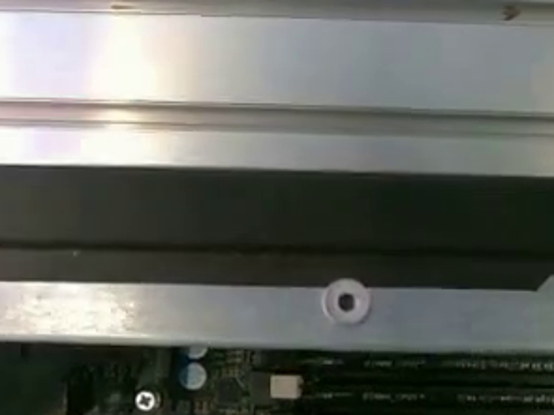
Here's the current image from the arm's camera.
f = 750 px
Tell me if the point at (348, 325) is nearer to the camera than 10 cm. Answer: Yes
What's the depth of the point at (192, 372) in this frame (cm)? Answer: 21.8 cm
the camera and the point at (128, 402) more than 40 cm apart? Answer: No
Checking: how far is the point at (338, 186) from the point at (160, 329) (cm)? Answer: 2.4 cm
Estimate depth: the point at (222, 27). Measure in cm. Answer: 25.9 cm
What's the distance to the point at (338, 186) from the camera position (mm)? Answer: 78 mm
